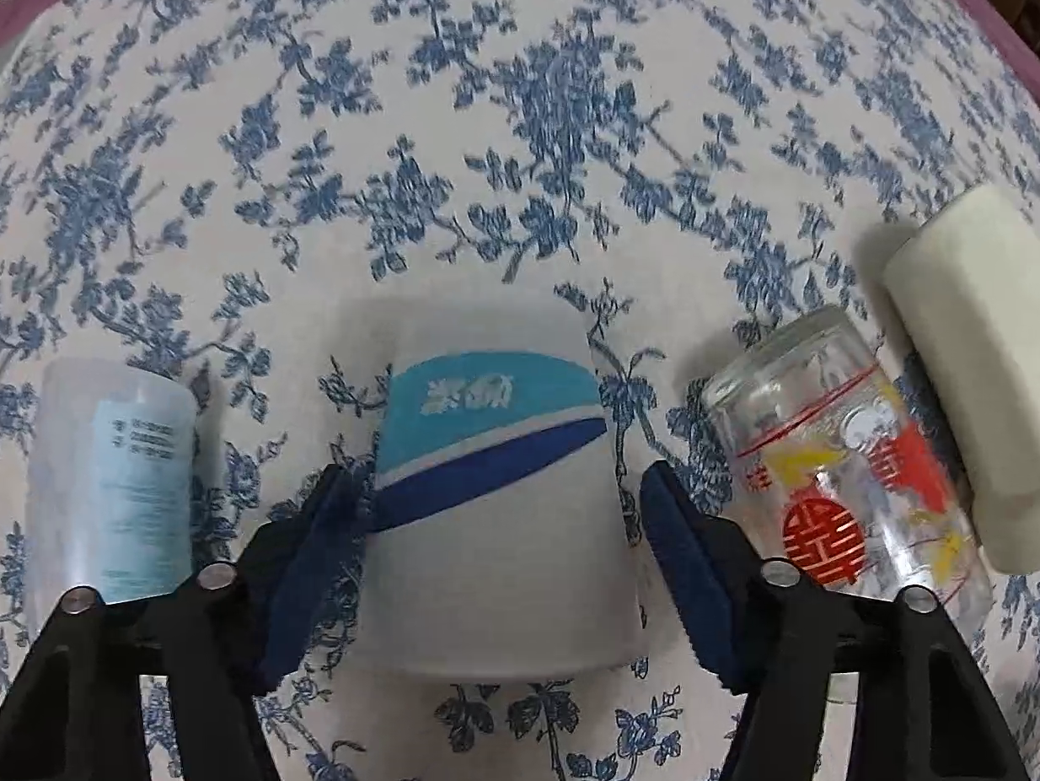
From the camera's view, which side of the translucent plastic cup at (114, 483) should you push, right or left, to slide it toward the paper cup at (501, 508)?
left

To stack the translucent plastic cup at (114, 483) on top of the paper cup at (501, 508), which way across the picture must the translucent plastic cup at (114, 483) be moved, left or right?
right

